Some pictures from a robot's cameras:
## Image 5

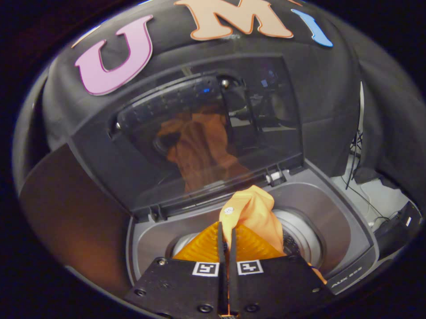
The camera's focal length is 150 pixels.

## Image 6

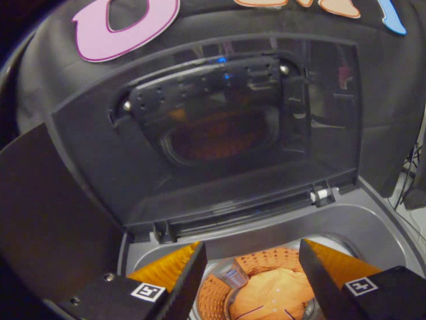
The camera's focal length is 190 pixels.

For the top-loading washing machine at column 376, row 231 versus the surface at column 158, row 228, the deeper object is the surface at column 158, row 228.
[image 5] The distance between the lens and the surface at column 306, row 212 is 209 millimetres.
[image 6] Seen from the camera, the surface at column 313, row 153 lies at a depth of 221 millimetres.
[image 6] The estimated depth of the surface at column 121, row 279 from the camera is 72 millimetres.
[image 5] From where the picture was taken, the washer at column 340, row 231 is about 118 millimetres away.
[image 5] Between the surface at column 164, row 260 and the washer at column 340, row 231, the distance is 220 millimetres.
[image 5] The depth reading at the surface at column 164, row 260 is 61 millimetres.
